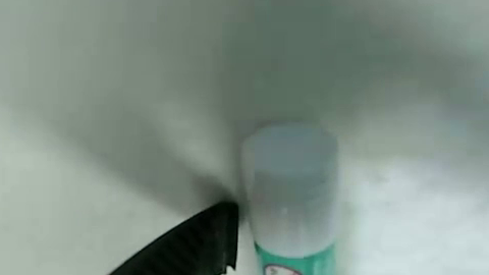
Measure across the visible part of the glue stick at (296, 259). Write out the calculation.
Actual size ≈ 1.8 cm
Edges: (259, 259), (333, 259)
Apparent size = 333 − 259 = 74 px
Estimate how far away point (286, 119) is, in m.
0.10
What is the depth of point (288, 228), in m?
0.10
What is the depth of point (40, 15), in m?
0.10
